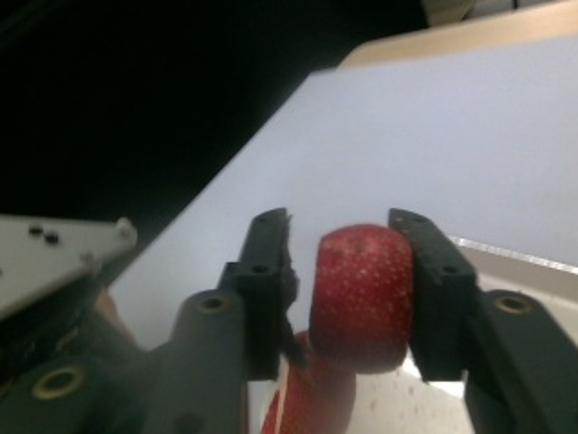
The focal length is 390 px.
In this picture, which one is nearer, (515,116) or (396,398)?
(396,398)

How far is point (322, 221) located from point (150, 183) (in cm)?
79.1

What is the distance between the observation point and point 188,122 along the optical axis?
1041 millimetres

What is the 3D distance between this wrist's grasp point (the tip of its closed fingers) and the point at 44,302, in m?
0.097

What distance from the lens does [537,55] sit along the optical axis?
31.5 centimetres

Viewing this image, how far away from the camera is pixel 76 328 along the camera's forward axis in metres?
0.160

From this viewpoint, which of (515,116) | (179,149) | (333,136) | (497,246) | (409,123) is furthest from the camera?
(179,149)

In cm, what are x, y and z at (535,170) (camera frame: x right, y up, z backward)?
(15.5, 2.9, -24.0)

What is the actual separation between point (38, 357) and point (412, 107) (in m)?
0.345

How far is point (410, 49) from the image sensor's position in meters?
0.510

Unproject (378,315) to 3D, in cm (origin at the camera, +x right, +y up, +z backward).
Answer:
(1.8, -2.0, -7.9)

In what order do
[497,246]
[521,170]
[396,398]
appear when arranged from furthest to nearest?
[521,170] → [497,246] → [396,398]

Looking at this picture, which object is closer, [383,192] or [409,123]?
[383,192]

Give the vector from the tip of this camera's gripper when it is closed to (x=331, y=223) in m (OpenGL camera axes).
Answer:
(0.022, 0.001, -0.212)

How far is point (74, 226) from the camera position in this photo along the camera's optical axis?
0.474 ft

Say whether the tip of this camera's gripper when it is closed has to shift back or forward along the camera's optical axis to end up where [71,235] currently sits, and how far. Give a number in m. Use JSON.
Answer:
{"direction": "forward", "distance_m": 0.028}

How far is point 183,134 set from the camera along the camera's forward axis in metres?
1.039

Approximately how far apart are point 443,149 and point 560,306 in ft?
0.521

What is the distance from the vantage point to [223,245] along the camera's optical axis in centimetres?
40.6

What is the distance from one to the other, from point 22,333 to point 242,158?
1.399ft

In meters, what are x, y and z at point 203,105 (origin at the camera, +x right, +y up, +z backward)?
(-0.227, 0.296, -1.053)

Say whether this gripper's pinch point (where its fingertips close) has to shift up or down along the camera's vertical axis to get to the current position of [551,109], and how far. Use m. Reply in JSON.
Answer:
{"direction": "up", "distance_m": 0.082}

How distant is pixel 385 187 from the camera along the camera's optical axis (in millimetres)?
315

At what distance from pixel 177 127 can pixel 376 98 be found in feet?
2.375

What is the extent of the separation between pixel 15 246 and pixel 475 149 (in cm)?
28.1

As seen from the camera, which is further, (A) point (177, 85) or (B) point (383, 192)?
(A) point (177, 85)

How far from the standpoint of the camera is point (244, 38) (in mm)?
1081
